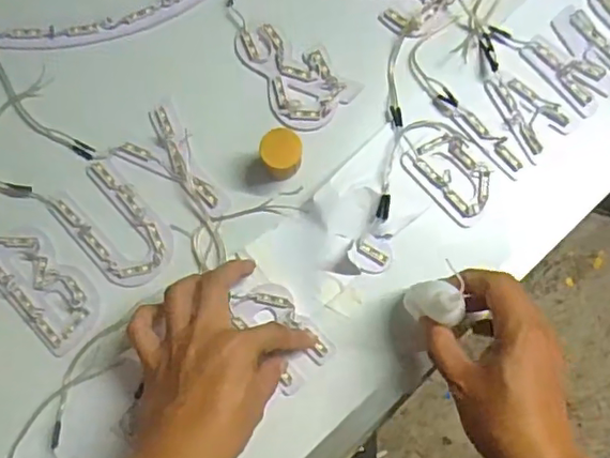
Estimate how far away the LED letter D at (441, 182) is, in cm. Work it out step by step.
Edge pixels: (403, 136), (480, 214)
True size ≈ 9.4 cm
Size in pixels = √((480 - 403)² + (214 - 136)²) = 110 px
Focal length ≈ 620 px
Distance = focal length · true size / size in pixels = 620 · 9.4 / 110 = 53.0 cm
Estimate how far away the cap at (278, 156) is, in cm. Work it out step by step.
Edge pixels: (280, 127), (280, 180)
True size ≈ 4.3 cm
Size in pixels = 180 - 127 = 53 px
Distance = focal length · true size / size in pixels = 620 · 4.3 / 53 = 50.3 cm
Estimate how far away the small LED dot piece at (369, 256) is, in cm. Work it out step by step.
Edge pixels: (346, 253), (392, 253)
True size ≈ 3.7 cm
Size in pixels = 392 - 346 = 46 px
Distance = focal length · true size / size in pixels = 620 · 3.7 / 46 = 49.9 cm
